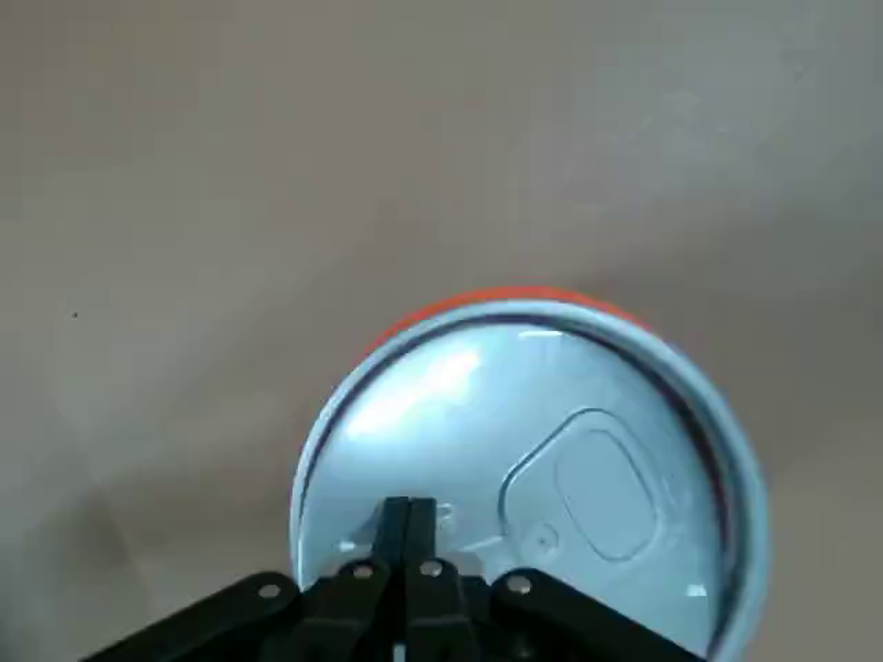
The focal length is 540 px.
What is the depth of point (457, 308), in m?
0.165
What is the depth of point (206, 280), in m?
0.402
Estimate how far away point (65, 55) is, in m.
0.410
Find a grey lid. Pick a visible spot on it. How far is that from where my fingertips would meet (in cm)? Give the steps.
Where the fingertips would meet: pixel (414, 520), depth ≈ 15.6 cm
Grey lid: pixel (556, 455), depth ≈ 16.8 cm
Ahead = object depth - fingertip depth = 16.8 - 15.6 = 1.2 cm
Right of the fingertips ≈ 4.4 cm
Down from the fingertips ≈ -1.6 cm
Distance = √(ahead² + right² + down²) = √(1.2² + 4.4² + (-1.6)²) = 4.8 cm
